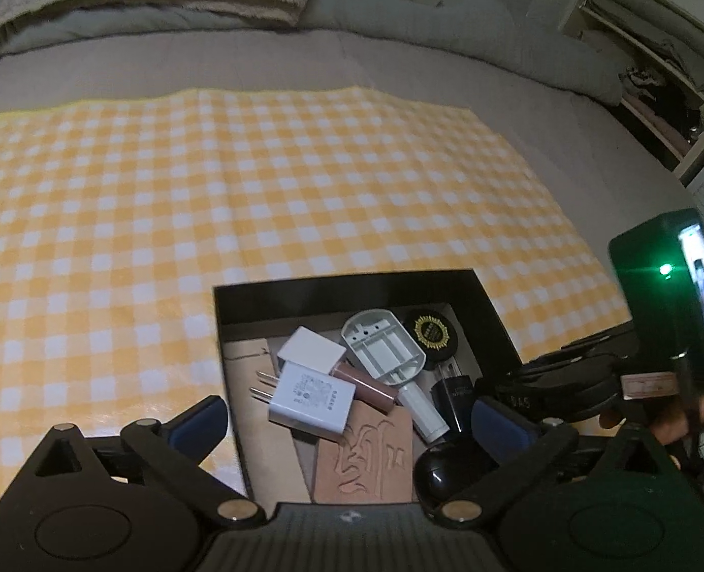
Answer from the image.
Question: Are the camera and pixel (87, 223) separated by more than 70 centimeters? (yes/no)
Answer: No.

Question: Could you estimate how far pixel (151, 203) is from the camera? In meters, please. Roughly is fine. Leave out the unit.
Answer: 0.33

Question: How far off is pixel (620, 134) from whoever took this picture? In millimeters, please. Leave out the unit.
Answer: 990

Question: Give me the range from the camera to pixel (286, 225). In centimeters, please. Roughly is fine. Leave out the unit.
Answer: 35

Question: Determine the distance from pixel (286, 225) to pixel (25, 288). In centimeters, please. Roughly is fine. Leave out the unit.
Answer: 25

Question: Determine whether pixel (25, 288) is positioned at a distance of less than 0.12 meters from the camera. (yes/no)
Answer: No.

